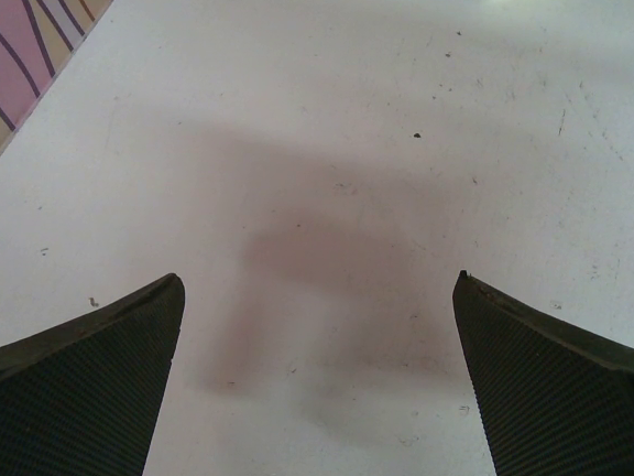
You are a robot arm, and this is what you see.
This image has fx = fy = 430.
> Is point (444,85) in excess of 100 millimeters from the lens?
Yes
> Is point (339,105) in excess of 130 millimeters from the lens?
Yes
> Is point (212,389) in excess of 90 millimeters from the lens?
Yes
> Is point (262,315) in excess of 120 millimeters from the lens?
Yes
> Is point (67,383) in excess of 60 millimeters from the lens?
Yes
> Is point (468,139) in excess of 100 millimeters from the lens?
Yes
